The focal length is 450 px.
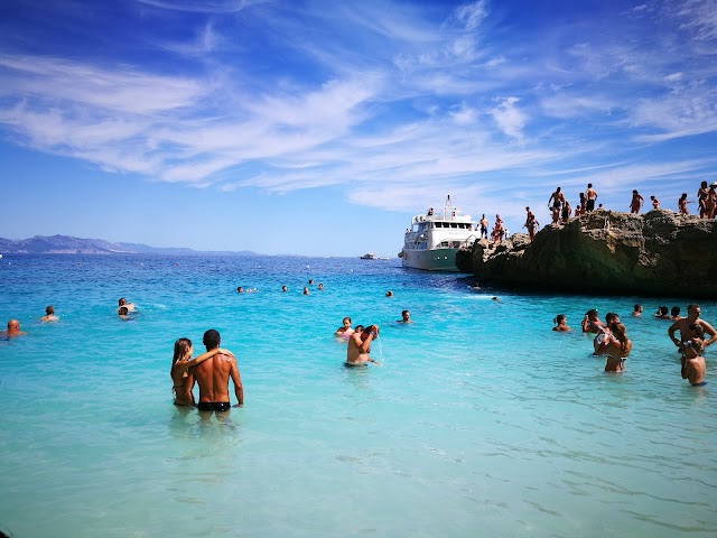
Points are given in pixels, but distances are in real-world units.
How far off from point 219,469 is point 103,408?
3.64 m

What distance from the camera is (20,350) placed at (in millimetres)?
12641

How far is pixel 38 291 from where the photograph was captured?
2905 centimetres

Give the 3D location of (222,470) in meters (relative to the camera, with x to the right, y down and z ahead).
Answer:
(-1.69, 2.50, 5.57)

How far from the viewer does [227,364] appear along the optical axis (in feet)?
20.9

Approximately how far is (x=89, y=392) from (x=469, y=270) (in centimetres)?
4272

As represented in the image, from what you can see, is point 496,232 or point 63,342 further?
point 496,232

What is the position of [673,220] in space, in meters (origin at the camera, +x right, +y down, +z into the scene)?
(17.63, -2.72, 25.05)

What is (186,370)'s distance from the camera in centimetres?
665

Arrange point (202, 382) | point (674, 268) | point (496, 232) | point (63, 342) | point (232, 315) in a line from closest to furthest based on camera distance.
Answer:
point (202, 382) < point (63, 342) < point (232, 315) < point (674, 268) < point (496, 232)

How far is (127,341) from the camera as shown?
46.9 feet

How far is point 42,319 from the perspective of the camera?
17078 millimetres

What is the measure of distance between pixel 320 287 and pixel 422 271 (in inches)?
987

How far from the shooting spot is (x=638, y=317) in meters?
19.0

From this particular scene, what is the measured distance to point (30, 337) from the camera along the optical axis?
14328mm

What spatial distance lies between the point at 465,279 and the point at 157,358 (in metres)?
33.6

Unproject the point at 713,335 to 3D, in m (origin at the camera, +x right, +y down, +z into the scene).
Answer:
(7.22, 1.36, 9.12)

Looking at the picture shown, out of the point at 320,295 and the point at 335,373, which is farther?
the point at 320,295

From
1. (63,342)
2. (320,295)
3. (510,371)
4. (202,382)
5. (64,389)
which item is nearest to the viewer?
(202,382)

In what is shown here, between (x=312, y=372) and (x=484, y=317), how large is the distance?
1162 cm

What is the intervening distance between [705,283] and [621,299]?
428cm

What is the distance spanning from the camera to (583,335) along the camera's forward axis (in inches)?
603

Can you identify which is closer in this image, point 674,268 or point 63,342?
point 63,342
